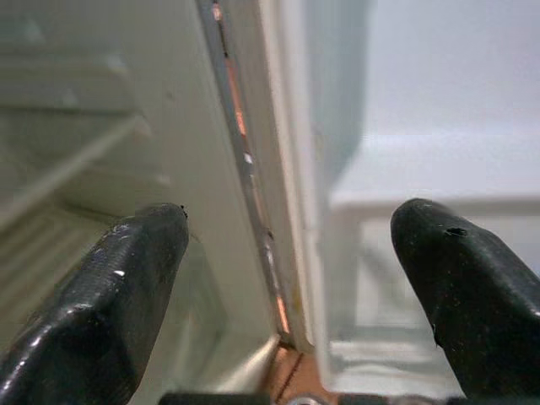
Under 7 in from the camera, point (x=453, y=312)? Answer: yes
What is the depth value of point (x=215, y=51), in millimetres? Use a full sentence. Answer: The range from the camera to point (x=215, y=51) is 276 mm.
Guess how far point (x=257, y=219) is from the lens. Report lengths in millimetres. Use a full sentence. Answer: Along the camera's viewing axis, point (x=257, y=219) is 401 mm out.
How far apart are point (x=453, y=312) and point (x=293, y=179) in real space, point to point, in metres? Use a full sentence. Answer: The distance from point (x=453, y=312) to point (x=293, y=179) is 0.18 m.
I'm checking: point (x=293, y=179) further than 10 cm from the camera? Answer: yes
